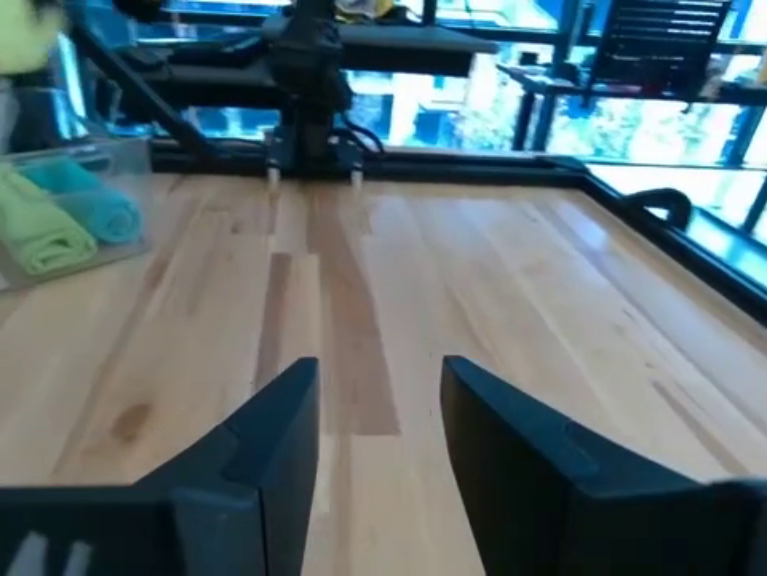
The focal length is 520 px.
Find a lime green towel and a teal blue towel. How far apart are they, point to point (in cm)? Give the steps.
Lime green towel: pixel (43, 237), depth ≈ 41.4 cm
Teal blue towel: pixel (99, 207), depth ≈ 45.3 cm
Gap in the image plane ≈ 4.1 cm
Depth gap = 45.3 − 41.4 = 3.9 cm
Total distance = √(gap in the image plane² + depth gap²) = √(4.1² + 3.9²) = 5.7 cm
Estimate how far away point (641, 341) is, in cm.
39.2
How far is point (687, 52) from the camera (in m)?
2.06
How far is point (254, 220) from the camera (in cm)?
55.5
